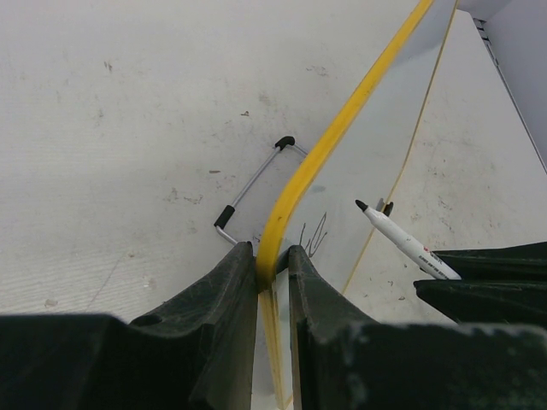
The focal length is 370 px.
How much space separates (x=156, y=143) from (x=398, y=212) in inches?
12.92

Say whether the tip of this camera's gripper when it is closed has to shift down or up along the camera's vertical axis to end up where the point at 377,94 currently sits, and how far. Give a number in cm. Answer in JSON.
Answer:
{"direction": "up", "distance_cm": 7.2}

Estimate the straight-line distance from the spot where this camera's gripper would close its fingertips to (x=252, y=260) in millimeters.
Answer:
25

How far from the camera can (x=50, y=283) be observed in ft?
0.998

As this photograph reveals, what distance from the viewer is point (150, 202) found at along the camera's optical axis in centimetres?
36.4

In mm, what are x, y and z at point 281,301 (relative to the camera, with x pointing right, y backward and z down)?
(3, -152, 40)

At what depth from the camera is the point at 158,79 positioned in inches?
16.39

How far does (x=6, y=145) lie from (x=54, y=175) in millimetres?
45

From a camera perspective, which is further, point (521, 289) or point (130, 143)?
point (130, 143)

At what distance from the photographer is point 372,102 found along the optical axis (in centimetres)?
17.4

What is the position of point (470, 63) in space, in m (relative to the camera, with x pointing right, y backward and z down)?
(0.411, -0.756, -0.294)

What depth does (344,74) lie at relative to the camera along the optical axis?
561mm

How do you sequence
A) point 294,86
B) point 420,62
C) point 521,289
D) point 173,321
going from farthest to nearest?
point 294,86 → point 420,62 → point 521,289 → point 173,321

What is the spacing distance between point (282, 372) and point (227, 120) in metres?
0.297

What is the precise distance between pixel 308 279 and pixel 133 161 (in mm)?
314

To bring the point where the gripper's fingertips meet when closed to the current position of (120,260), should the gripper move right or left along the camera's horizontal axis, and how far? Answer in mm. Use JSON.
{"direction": "left", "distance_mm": 136}

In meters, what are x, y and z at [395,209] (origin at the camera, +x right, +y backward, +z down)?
(0.170, -0.510, 0.007)

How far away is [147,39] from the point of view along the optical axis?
0.428 m

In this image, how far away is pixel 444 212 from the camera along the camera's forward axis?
21.82 inches

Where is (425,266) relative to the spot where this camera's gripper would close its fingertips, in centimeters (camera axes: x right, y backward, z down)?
(8.5, -5.1, 1.5)

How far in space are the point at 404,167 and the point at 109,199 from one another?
1.329 ft

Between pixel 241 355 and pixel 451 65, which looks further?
pixel 451 65

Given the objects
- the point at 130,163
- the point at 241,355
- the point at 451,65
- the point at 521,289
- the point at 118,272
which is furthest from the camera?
the point at 451,65

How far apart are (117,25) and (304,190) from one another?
1.292 ft

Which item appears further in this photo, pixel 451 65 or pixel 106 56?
pixel 451 65

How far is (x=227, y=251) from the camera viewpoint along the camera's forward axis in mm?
380

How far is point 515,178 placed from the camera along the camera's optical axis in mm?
680
